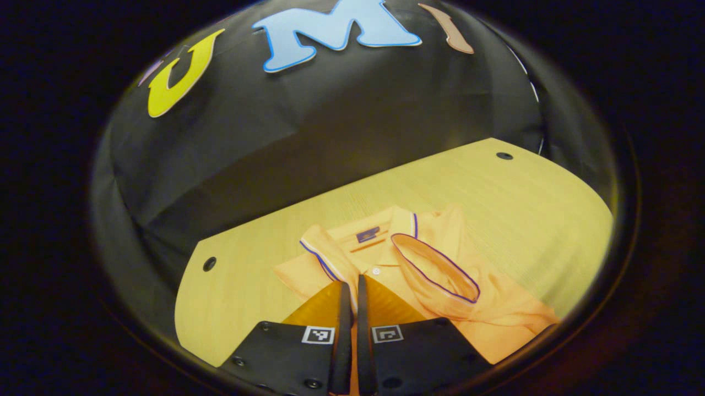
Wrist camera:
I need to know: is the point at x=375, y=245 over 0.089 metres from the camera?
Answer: Yes
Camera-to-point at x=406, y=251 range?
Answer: Roughly 0.183 metres
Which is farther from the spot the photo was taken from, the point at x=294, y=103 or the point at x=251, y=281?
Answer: The point at x=294, y=103
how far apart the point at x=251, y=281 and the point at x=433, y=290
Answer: Roughly 0.255 metres
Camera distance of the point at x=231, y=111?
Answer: Roughly 0.263 metres
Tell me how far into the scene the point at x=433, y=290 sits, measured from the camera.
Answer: Roughly 0.137 metres
